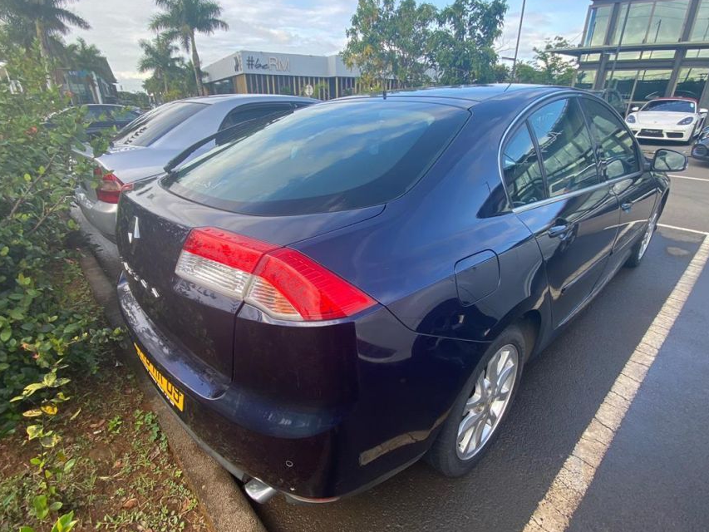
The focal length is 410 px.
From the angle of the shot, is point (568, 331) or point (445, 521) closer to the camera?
point (445, 521)

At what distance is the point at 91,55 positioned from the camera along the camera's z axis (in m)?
45.8

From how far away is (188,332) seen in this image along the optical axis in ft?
4.75

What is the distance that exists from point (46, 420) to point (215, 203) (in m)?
1.53

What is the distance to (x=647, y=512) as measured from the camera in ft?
5.62

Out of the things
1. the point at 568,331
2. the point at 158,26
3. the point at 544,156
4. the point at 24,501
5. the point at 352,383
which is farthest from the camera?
the point at 158,26

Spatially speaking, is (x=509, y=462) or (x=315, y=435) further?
(x=509, y=462)

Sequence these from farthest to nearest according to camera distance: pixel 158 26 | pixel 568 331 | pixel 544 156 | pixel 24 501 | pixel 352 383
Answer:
pixel 158 26, pixel 568 331, pixel 544 156, pixel 24 501, pixel 352 383

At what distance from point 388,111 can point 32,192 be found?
81.1 inches

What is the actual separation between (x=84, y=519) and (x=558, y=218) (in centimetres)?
250

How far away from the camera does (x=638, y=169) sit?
3.36 metres

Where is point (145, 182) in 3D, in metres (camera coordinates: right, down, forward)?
(-1.09, -0.43, 2.14)

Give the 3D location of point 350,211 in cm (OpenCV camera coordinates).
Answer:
(-1, -18, 138)

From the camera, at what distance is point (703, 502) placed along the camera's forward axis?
175 centimetres

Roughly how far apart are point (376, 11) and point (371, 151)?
86.7 ft

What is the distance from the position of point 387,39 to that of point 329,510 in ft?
89.6

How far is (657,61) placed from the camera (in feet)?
74.0

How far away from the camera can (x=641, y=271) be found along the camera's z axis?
4.13 meters

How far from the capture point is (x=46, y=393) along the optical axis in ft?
6.91

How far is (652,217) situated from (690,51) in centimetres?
2505

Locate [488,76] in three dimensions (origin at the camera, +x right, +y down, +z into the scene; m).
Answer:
(8.33, -11.71, 25.28)

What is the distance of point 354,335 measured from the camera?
1.19m

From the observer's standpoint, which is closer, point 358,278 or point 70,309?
point 358,278
